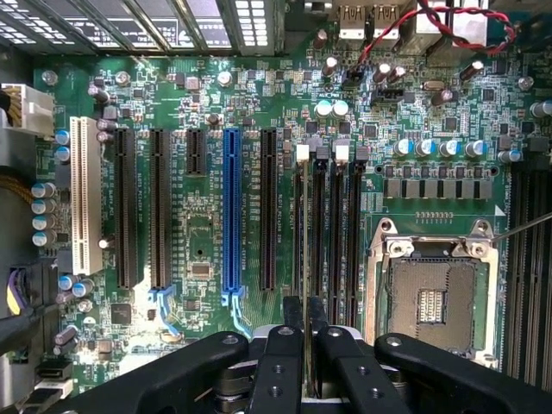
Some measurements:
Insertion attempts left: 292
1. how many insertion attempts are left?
There are 292 insertion attempts left.
2. Can you tell me whether the CPU socket near <431, 302> or the point at <381, 398> is closer to the camera?
the point at <381, 398>
3. Compute the depth of the point at <25, 236> in camera coordinates. A rough figure will do.
0.19 metres
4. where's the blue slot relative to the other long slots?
The blue slot is between black slots, to the right of the long white one.
5. What is the direct line distance between the point at <97, 400> and the CPU socket near <431, 302>? A rough figure will do.
0.18 metres
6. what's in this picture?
A black gripper is positioned over a green computer motherboard with expansion slots, memory slots and a CPU socket inside a metal case.
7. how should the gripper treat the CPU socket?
Avoid touching the delicate contacts.
8. Give me the depth of the point at <246, 269>. A rough figure will do.
0.20 metres
